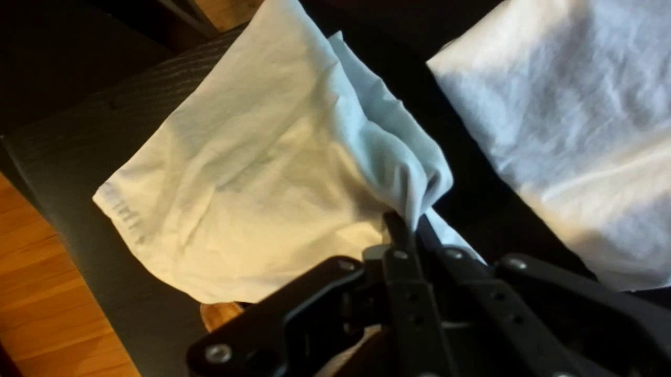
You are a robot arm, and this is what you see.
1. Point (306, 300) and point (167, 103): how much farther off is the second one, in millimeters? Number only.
222
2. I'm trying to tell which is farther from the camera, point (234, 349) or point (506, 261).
point (506, 261)
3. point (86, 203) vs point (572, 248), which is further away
point (86, 203)
